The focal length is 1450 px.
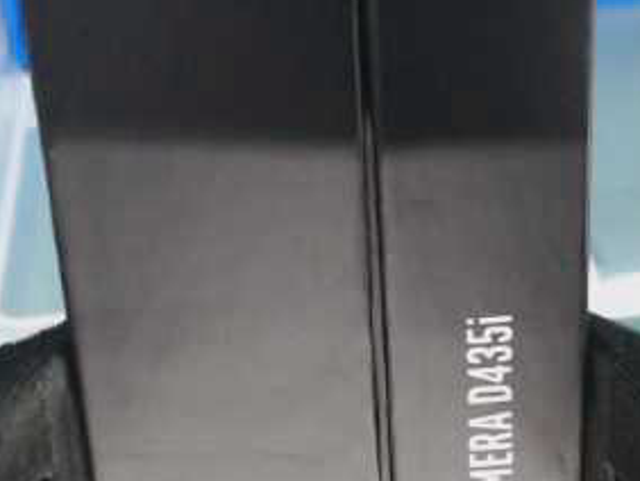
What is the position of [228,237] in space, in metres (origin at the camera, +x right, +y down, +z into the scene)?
(-0.009, 0.000, 0.143)

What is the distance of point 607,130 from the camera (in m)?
0.37

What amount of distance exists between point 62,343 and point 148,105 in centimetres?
3.0

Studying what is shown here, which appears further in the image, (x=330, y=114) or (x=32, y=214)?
(x=32, y=214)

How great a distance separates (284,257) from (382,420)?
0.069ft

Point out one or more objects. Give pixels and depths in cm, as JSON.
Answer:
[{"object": "box", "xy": [321, 289], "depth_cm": 14.5}]

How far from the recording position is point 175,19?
135 millimetres

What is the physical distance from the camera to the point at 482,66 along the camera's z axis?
0.14 m

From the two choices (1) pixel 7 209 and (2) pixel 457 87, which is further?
(1) pixel 7 209

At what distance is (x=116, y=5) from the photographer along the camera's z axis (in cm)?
13.4

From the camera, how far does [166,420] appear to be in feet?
0.49

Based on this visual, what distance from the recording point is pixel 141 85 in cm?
13.7

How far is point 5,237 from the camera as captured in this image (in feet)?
1.08

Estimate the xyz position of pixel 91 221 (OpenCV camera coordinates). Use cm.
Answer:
(-2.2, -0.2, 14.2)

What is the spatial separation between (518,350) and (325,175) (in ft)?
0.09

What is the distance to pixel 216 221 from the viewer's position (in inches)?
5.59
